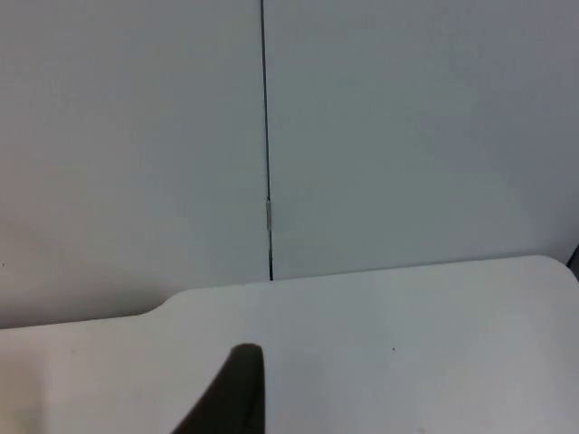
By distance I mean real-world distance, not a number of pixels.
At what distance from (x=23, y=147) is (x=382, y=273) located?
1.435 ft

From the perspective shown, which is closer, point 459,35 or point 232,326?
point 459,35

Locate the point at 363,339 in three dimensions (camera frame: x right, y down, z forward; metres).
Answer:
(0.087, 0.125, 0.646)

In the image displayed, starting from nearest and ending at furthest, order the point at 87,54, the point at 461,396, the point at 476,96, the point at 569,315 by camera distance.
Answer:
the point at 87,54 < the point at 476,96 < the point at 461,396 < the point at 569,315

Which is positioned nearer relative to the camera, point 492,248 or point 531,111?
point 531,111

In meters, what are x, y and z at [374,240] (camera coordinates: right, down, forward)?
(0.105, 0.010, 0.671)

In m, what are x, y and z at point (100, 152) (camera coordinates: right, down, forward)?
(-0.172, -0.074, 0.510)

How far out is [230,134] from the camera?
0.513 meters

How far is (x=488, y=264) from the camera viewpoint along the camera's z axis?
0.724 meters

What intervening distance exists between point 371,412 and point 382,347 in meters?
0.080

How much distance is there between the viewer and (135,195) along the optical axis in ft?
1.830

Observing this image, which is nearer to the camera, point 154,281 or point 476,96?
point 476,96

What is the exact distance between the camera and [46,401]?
0.595 meters

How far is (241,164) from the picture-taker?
543 mm

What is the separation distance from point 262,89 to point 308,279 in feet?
0.969

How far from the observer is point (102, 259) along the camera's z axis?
62.7 centimetres

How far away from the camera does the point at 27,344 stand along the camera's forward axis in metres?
0.643

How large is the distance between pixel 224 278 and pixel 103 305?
0.510ft

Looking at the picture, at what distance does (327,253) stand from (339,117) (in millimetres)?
210

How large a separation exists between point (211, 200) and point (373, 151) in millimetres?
175

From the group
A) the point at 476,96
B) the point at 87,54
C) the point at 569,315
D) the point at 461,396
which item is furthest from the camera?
the point at 569,315

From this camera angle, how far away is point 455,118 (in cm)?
53.7

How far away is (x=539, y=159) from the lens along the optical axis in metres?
0.599
